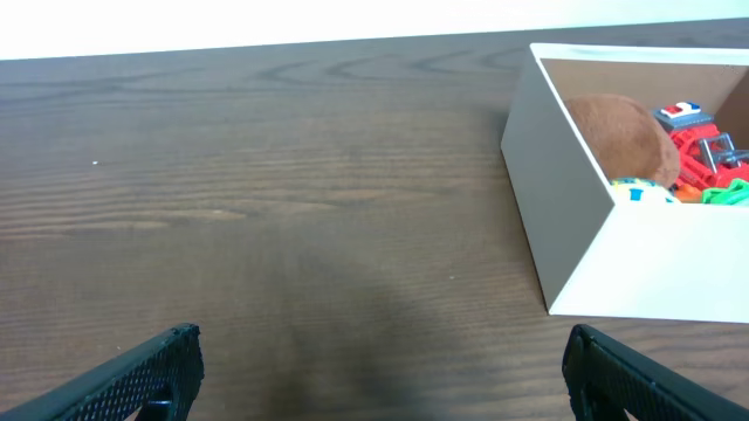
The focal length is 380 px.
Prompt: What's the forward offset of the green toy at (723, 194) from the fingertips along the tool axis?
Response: 0.133 metres

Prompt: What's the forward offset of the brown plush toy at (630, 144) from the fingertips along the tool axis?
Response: 0.171 metres

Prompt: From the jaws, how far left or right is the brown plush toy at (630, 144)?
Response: right by 0.166 metres

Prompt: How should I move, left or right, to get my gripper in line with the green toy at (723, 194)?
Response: right

